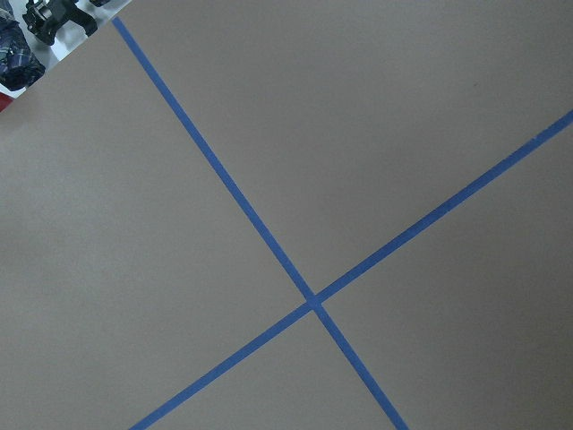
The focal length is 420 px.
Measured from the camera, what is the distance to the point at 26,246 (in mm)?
479

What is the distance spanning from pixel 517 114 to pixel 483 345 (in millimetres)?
225

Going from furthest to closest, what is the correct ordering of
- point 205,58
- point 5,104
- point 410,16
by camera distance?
point 5,104 > point 205,58 > point 410,16

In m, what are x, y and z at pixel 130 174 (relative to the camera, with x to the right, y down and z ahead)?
(-0.175, -0.048, 0.465)

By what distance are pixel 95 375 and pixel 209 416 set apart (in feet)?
0.442

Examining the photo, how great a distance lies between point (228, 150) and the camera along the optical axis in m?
0.448

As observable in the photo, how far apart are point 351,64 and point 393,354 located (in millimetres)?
296

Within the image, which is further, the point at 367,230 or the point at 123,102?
the point at 123,102

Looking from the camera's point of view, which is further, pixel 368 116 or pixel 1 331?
pixel 1 331

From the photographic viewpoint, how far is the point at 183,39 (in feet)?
1.529

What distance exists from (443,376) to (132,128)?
416 millimetres

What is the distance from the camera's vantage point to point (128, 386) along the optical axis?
1.467 ft

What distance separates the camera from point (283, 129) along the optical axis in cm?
44.0

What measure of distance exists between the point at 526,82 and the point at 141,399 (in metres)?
0.510

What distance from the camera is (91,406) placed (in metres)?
0.452

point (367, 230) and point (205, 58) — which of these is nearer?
point (367, 230)

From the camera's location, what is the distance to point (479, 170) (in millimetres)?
406

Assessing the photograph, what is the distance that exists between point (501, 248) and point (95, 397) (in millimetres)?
449

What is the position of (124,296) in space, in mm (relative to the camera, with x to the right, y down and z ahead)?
(-177, 87, 455)

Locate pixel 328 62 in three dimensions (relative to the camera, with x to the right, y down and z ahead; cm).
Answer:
(4.3, -16.3, 43.8)

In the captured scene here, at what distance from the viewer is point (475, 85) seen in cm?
41.2

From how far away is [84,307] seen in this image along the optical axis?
46.2 centimetres

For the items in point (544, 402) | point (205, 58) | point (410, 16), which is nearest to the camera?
point (544, 402)
